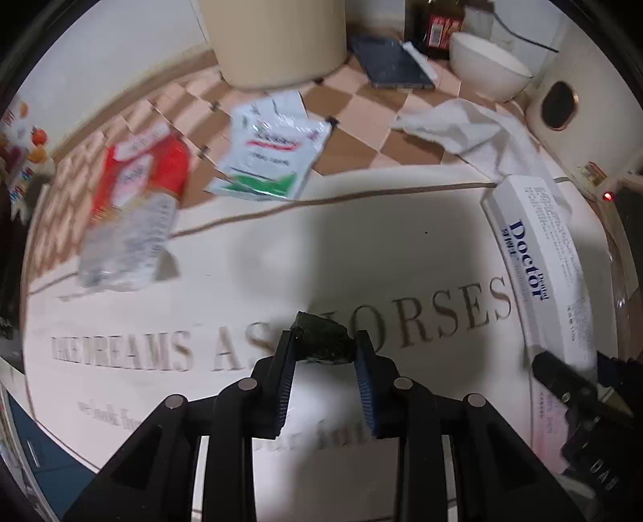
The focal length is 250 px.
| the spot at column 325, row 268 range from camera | 16 cm. |
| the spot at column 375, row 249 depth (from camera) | 16 cm. |
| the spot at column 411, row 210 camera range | 17 cm. |
